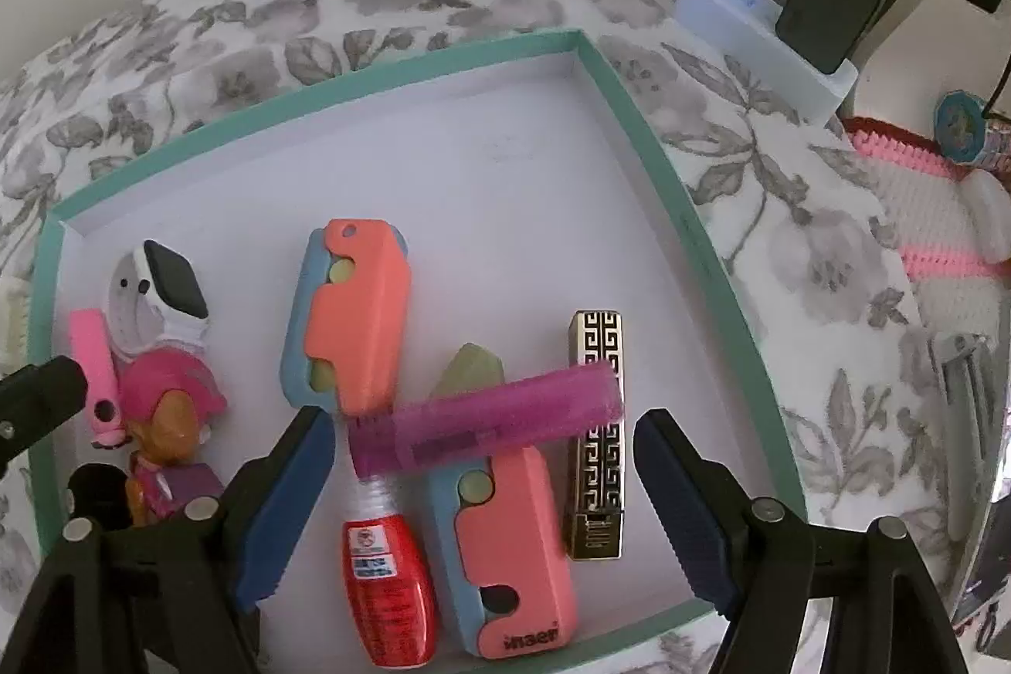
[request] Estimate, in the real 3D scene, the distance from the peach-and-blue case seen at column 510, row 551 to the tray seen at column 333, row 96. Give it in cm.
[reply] Approx. 19.3 cm
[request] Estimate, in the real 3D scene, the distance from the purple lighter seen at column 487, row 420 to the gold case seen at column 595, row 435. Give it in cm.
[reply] Approx. 3.5 cm
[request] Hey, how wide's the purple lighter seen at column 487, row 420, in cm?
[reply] Approx. 2.0 cm
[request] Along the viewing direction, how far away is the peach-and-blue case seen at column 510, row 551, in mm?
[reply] Approx. 127 mm
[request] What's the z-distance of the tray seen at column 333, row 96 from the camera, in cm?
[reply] Approx. 19.4 cm
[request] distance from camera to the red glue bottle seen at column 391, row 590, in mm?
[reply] Approx. 123 mm
